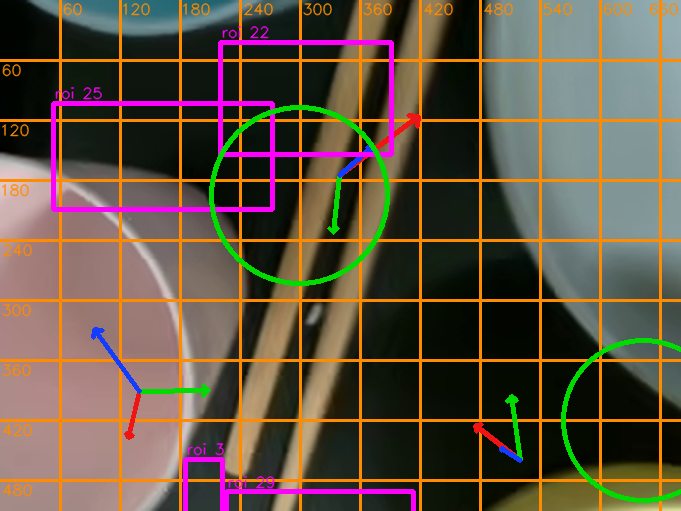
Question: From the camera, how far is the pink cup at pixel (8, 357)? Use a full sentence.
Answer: Along the camera's viewing axis, the pink cup at pixel (8, 357) is 16.6 centimeters out.

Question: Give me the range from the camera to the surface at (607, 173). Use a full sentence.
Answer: The estimated depth of the surface at (607, 173) from the camera is 19.4 centimeters.

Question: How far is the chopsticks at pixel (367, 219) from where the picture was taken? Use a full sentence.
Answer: The chopsticks at pixel (367, 219) sits 19.8 centimeters from the camera.

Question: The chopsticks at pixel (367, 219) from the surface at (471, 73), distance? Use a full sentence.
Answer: In the real scene, the chopsticks at pixel (367, 219) and the surface at (471, 73) are separated by 4.1 centimeters, point to point.

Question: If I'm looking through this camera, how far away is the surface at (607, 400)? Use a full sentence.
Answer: The surface at (607, 400) appears at a camera distance of 20.6 centimeters.

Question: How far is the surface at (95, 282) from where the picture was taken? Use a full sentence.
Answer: In camera coordinates, the surface at (95, 282) has a depth of 19.3 centimeters.

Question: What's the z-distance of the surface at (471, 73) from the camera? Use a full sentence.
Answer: Seen from the camera, the surface at (471, 73) lies at a depth of 19.5 centimeters.

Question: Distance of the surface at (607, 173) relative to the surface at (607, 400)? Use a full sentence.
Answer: Taking depth into account, the surface at (607, 400) and the surface at (607, 173) are 5.5 centimeters apart.

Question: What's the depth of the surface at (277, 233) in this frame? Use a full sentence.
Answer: The surface at (277, 233) is at a depth of 20.8 centimeters.

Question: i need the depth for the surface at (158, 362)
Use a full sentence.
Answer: The depth of the surface at (158, 362) is 19.7 centimeters.

